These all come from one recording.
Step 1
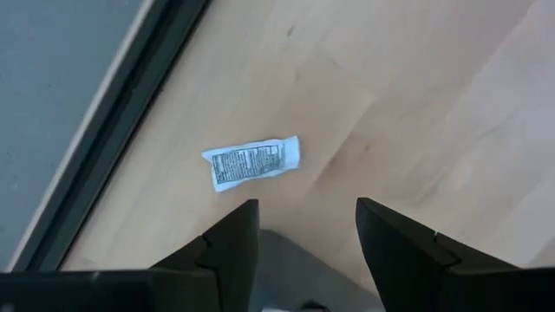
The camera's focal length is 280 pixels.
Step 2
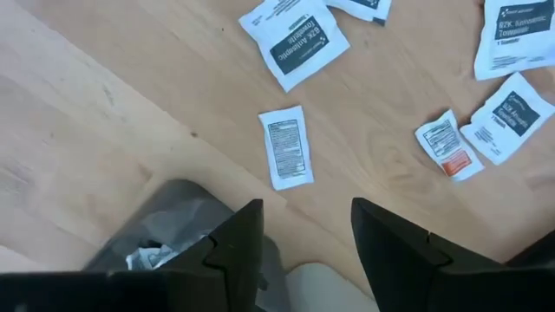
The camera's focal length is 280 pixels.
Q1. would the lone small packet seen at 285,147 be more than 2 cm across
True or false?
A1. true

